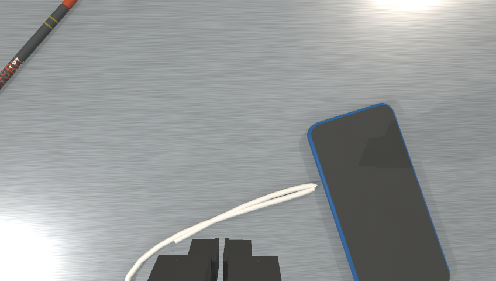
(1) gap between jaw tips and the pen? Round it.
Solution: 23 centimetres
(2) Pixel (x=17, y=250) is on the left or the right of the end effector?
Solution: left
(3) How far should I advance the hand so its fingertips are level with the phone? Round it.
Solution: 9 centimetres
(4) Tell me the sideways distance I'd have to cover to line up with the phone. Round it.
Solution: 12 centimetres right
